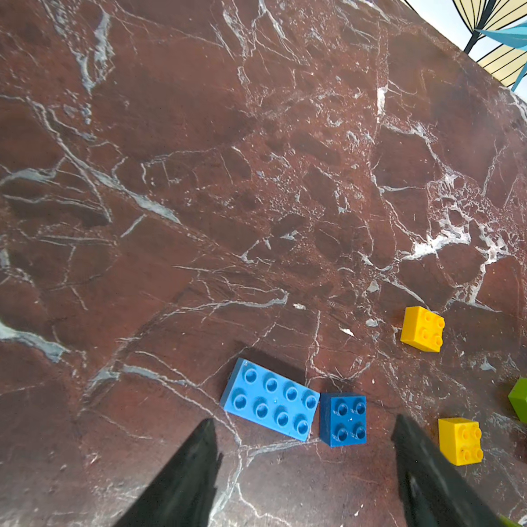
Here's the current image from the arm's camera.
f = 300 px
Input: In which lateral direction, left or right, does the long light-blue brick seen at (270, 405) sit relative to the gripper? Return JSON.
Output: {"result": "left"}
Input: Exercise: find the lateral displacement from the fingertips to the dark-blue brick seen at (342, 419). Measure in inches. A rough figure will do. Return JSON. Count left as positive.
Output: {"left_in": -1}
